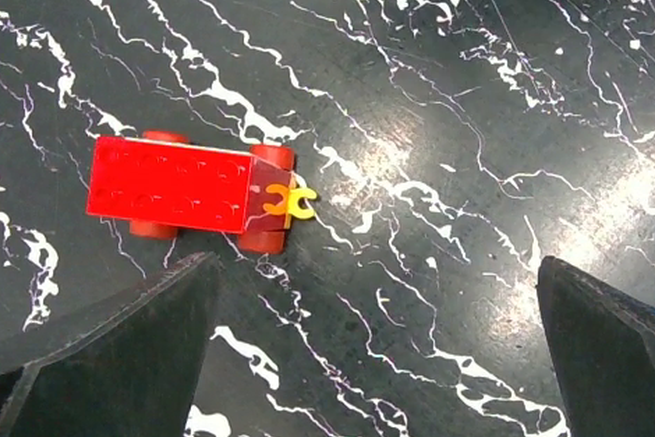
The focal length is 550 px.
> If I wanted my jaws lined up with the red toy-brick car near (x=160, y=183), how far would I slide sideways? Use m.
left by 0.086 m
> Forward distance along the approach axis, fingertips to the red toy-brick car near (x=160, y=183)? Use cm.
roughly 6.1 cm
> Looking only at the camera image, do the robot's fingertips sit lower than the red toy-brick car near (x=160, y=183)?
yes
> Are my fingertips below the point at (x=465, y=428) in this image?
no
